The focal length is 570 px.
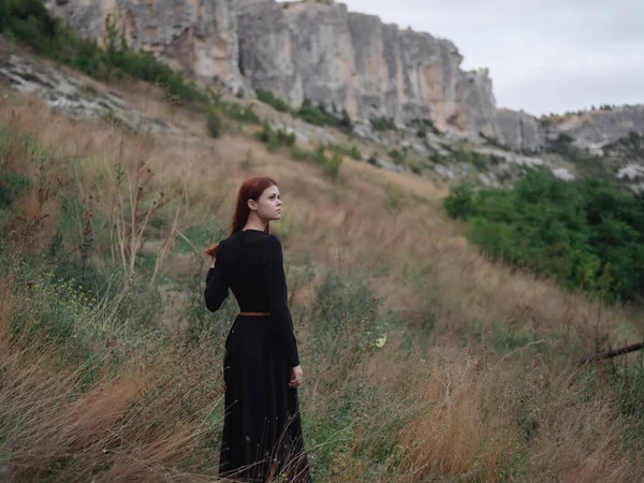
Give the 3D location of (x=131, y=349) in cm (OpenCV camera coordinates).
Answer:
(-105, 60, 315)

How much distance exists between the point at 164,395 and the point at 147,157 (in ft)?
20.2

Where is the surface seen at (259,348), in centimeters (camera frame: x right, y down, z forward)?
(-28, 47, 253)

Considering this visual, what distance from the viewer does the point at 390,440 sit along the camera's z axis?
312cm

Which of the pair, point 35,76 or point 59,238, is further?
point 35,76

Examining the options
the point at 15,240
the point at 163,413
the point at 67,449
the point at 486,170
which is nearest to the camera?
the point at 67,449

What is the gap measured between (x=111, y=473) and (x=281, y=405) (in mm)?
761

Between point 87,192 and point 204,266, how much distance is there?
5.45 ft

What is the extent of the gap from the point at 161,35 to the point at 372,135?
21.5 m

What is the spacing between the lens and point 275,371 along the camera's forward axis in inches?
101

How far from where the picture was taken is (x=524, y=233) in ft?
37.1

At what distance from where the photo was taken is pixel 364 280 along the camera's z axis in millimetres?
6738

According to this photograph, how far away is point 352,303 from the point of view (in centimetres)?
550

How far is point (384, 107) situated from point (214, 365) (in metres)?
60.7

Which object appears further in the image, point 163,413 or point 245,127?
point 245,127

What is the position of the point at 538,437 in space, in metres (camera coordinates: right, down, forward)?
(1.27, 1.15, 3.35)

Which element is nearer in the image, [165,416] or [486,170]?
[165,416]

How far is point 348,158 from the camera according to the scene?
25.4 m

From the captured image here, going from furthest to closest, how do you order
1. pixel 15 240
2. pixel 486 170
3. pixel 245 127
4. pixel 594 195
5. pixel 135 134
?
pixel 486 170 > pixel 245 127 > pixel 594 195 > pixel 135 134 > pixel 15 240

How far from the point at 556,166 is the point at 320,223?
2760 inches

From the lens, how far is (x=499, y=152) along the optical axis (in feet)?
222

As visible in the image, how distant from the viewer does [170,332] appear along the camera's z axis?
3.77 meters

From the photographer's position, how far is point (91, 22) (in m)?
33.7
